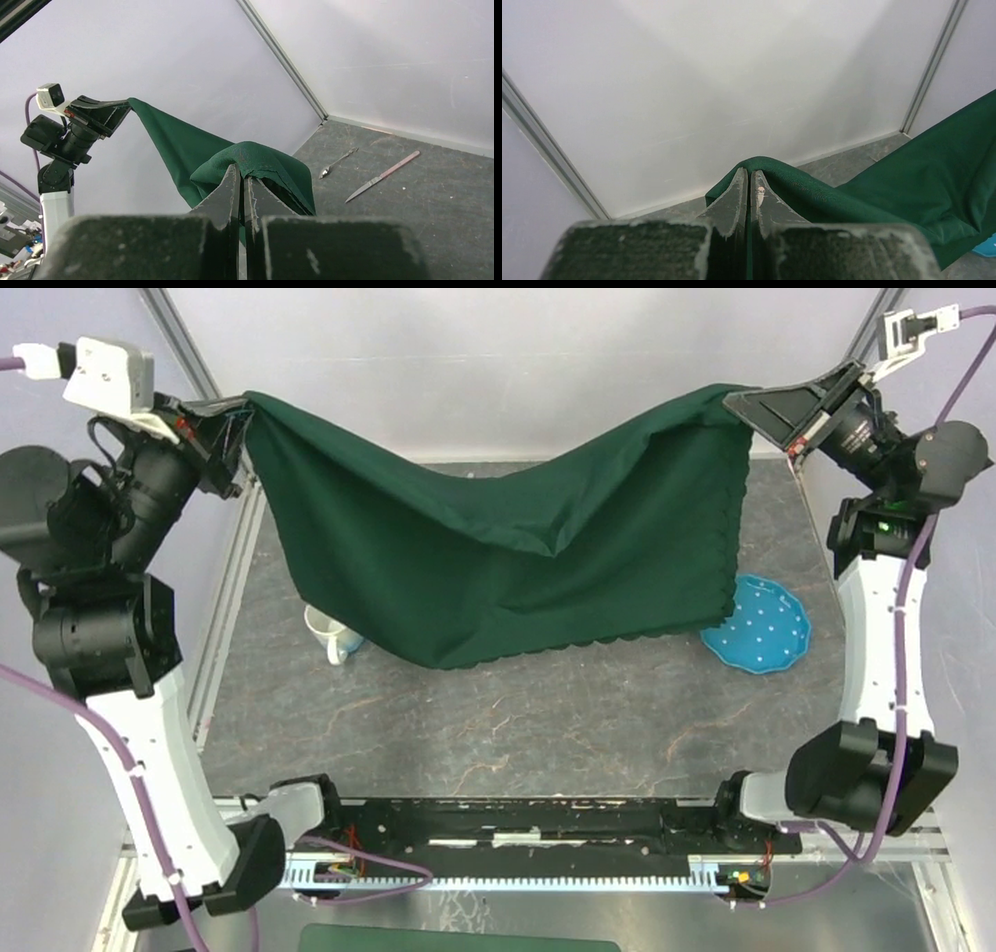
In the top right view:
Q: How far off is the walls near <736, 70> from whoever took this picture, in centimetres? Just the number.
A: 65.9
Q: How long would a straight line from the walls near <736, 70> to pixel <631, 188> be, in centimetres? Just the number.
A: 47.6
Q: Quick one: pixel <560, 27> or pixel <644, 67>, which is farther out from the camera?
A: pixel <644, 67>
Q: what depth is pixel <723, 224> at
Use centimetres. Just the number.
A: 7.2
